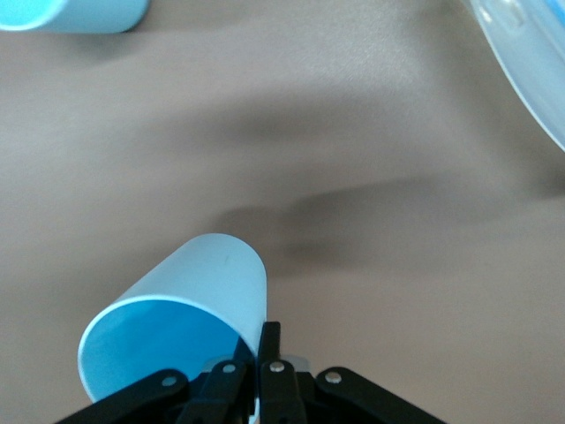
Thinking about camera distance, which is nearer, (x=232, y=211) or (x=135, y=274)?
(x=232, y=211)

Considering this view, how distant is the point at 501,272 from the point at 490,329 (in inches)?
2.07

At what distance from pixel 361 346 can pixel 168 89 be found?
0.856 ft

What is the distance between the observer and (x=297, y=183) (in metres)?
0.255

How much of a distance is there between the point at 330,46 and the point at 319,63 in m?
0.012

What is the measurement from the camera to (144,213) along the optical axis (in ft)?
0.917

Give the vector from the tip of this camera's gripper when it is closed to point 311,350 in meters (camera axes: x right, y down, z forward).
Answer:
(0.035, 0.063, 0.143)

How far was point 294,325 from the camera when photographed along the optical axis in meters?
0.300

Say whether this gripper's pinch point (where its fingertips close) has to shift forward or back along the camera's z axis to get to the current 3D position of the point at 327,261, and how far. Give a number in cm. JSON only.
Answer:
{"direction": "forward", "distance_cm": 11.1}

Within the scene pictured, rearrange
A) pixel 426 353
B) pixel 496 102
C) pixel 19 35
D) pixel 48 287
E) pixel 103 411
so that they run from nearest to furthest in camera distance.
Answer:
1. pixel 103 411
2. pixel 496 102
3. pixel 19 35
4. pixel 426 353
5. pixel 48 287

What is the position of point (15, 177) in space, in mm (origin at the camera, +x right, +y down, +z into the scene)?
(-225, -30, 283)

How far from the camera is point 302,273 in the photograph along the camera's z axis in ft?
0.922

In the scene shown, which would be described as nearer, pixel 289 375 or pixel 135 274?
pixel 289 375

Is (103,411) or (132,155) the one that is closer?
(103,411)

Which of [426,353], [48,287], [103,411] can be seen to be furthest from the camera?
[48,287]

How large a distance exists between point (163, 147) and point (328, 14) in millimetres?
148

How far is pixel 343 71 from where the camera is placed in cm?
22.5

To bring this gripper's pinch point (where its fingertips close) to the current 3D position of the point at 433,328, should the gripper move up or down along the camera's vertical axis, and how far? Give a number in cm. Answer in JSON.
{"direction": "down", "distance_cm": 3.6}

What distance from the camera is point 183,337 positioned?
193 millimetres

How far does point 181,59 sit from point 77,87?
0.085 metres

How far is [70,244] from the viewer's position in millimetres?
299

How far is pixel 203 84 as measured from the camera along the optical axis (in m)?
0.239

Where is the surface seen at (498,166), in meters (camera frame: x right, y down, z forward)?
(0.148, -0.032, 0.234)

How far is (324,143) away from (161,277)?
149 millimetres

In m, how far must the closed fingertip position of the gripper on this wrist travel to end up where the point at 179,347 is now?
0.055

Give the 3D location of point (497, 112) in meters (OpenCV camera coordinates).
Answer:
(0.140, -0.066, 0.223)

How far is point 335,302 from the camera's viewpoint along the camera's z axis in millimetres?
286
